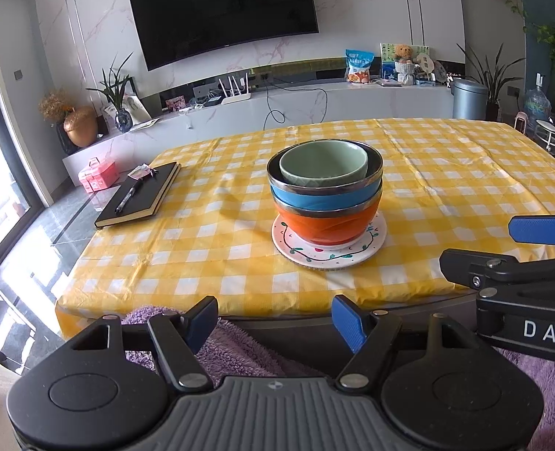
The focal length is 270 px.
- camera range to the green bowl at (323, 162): 32.6 cm
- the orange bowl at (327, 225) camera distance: 27.6 cm
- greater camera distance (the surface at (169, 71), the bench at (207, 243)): The surface at (169, 71)
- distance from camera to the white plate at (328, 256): 31.4 cm
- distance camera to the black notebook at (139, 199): 50.0 cm
